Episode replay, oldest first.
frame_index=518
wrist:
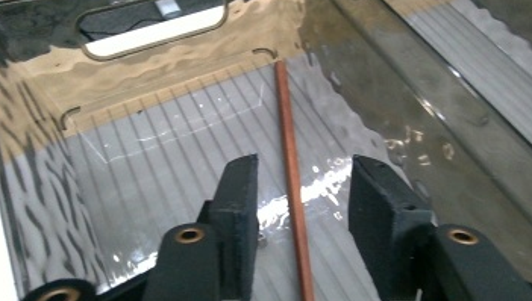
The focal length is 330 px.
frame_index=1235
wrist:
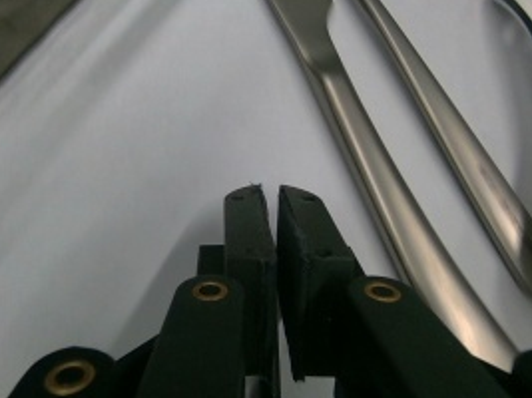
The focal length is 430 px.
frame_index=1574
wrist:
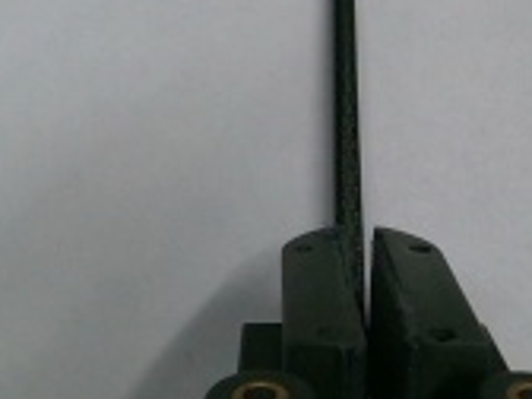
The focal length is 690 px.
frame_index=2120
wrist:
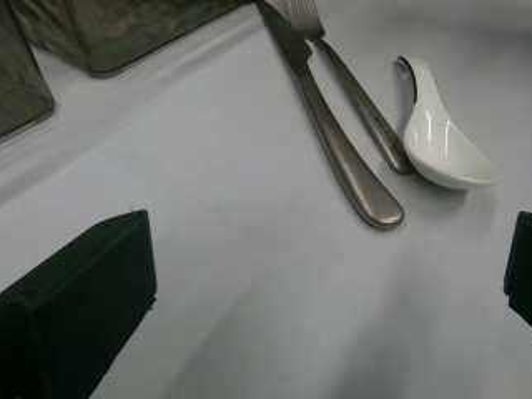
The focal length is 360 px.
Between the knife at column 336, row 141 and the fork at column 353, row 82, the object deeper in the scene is the fork.
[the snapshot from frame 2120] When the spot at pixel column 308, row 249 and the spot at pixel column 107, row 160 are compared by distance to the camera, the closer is the spot at pixel column 308, row 249.
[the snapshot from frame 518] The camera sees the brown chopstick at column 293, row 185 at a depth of 0.188 metres.
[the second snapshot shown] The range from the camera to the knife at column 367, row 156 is 0.125 metres.
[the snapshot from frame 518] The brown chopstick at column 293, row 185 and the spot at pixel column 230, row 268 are 0.116 metres apart.
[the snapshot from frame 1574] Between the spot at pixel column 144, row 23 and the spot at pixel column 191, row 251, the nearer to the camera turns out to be the spot at pixel column 191, row 251.
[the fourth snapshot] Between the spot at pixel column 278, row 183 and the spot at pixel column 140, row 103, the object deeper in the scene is the spot at pixel column 140, row 103.
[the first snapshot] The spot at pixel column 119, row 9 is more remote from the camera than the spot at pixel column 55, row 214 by 0.038 metres.
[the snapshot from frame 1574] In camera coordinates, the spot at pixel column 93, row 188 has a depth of 0.125 metres.
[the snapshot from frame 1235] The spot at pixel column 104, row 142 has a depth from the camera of 0.123 metres.
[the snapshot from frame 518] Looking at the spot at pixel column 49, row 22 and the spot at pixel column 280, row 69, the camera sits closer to the spot at pixel column 49, row 22.
